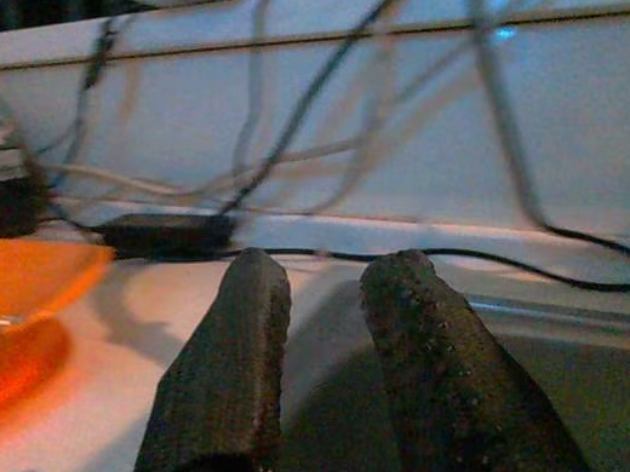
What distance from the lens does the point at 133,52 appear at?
0.476 meters

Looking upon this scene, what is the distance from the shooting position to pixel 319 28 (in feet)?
1.294

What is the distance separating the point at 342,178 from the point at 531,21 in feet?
0.604

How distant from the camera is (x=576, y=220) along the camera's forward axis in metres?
0.371

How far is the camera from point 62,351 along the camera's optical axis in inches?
11.32

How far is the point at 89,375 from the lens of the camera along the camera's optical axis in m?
0.276

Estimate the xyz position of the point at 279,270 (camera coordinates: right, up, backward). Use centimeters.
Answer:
(-0.7, -0.7, -9.6)

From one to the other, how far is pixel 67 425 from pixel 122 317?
119 mm

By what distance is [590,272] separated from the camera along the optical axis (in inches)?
14.75

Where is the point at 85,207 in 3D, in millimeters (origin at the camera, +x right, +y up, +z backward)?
(-274, 34, -565)

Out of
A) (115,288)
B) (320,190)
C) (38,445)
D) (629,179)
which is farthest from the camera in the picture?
(320,190)

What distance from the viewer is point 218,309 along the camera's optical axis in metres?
0.079

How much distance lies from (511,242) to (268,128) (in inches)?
9.05

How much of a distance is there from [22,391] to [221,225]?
0.241 meters

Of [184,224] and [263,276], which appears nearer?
[263,276]

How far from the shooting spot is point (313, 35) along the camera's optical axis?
403mm

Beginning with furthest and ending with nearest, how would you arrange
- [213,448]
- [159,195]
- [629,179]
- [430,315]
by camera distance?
[159,195]
[629,179]
[430,315]
[213,448]

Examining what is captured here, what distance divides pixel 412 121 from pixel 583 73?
4.69 inches

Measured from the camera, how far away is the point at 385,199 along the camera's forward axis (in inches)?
16.92

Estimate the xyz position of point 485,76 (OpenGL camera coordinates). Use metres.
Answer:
(0.124, 0.116, -0.361)

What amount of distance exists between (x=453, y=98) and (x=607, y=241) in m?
0.153

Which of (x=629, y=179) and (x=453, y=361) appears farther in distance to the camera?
(x=629, y=179)

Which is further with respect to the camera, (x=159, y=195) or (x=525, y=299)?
(x=159, y=195)
